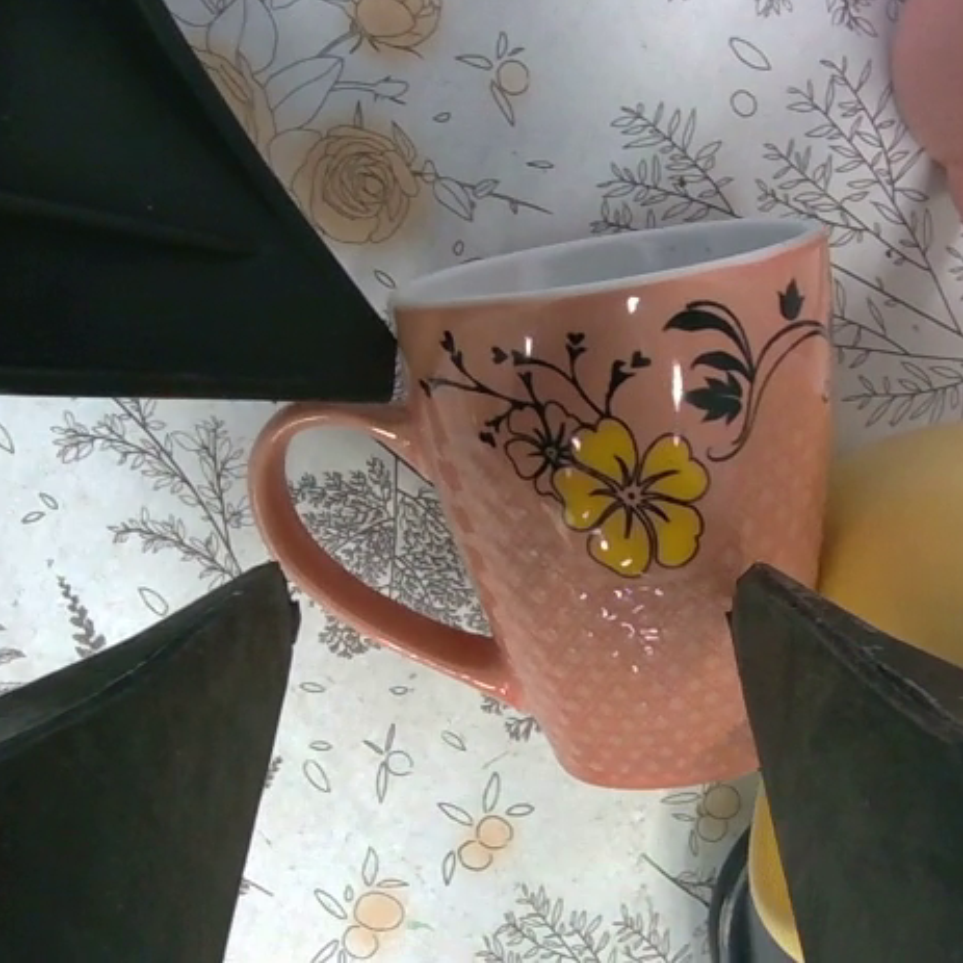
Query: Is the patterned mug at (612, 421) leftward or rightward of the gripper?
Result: right
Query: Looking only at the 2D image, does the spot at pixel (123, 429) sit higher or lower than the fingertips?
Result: higher
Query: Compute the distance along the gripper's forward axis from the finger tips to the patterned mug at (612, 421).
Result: approx. 14 millimeters
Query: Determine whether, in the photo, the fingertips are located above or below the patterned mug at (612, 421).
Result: below
